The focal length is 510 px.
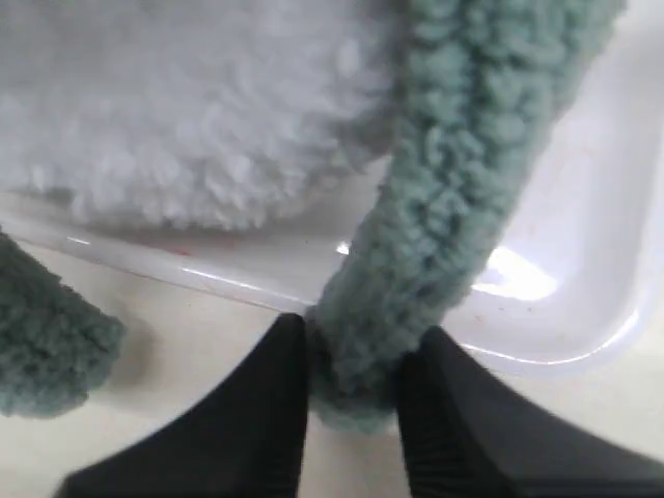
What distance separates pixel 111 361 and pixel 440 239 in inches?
3.83

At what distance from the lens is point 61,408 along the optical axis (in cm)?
12.6

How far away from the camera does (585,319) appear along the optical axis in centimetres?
14.9

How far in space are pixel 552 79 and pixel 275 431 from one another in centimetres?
6.3

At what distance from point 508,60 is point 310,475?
0.408ft

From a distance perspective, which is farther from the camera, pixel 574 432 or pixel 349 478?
pixel 349 478

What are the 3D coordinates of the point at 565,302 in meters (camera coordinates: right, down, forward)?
(0.069, 0.021, 0.151)

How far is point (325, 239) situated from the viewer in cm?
15.7

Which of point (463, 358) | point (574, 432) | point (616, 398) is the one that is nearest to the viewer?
point (574, 432)

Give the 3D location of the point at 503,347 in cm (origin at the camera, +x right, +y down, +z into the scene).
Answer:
(5.0, 3.4, 14.9)

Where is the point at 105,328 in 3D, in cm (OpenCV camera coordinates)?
(-5.9, 2.6, 13.5)

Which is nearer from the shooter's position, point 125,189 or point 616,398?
point 125,189

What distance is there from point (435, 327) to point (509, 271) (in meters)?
0.06

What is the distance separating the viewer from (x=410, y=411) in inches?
4.02

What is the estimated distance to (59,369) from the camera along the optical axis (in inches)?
4.75

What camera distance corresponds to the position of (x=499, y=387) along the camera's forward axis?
0.263ft

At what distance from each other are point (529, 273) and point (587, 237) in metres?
0.02

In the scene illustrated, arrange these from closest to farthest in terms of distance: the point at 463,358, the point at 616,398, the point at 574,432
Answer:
the point at 574,432, the point at 463,358, the point at 616,398

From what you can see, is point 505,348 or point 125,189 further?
point 505,348

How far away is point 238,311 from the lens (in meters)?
0.15

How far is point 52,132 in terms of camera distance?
2.99 inches

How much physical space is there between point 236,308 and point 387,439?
5.8 centimetres

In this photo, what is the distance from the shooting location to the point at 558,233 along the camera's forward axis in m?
0.15
